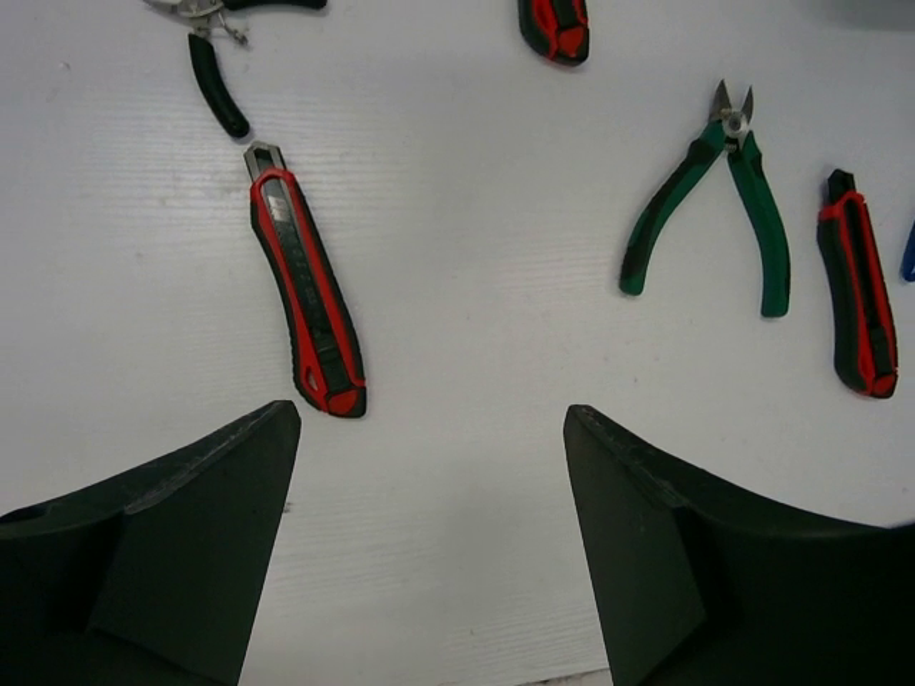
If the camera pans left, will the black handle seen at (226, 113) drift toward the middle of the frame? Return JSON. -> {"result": "yes"}
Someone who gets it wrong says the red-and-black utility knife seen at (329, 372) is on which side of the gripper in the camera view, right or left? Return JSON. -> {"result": "right"}
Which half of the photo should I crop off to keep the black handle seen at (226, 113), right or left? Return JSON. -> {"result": "right"}
